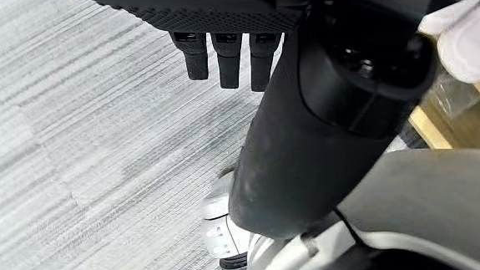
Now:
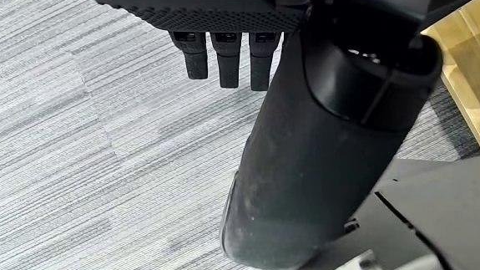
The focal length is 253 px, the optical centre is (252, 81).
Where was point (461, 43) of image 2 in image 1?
hidden
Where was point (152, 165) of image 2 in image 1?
[119, 208]
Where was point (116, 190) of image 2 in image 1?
[82, 242]
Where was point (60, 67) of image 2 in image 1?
[7, 122]
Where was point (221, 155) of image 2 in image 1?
[191, 185]
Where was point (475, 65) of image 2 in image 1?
hidden
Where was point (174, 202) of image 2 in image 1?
[147, 243]
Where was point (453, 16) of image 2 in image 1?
hidden
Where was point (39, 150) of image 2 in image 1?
out of view
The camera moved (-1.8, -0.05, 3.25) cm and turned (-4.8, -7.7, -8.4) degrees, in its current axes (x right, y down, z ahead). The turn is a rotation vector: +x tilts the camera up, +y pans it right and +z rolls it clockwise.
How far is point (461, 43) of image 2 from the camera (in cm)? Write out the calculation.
In image 1: hidden, so can't triangulate
Depth ≈ 44.2 cm
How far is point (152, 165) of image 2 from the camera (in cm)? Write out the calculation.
In image 1: (119, 208)
Lens distortion: small
Corrected for the turn = (119, 208) rotated by (4.8, 7.7, 8.4) degrees = (149, 160)
Shift in y = 160 − 165 = -5 px, too small to triangulate
Depth ≈ 53.8 cm
